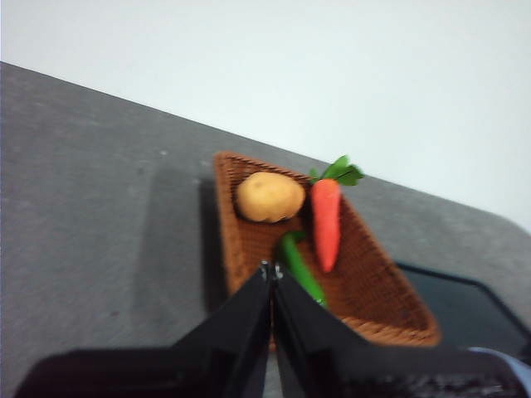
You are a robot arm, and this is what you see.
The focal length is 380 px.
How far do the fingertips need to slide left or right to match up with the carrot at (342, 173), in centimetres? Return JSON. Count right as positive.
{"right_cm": 9.7}

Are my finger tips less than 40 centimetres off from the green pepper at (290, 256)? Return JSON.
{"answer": true}

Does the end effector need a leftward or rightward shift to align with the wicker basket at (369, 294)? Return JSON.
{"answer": "right"}

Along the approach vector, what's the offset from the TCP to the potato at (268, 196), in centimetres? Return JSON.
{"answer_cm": 31.2}

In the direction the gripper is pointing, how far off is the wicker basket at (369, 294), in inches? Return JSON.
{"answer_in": 9.0}

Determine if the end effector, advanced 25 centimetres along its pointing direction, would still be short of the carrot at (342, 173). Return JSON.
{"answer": true}

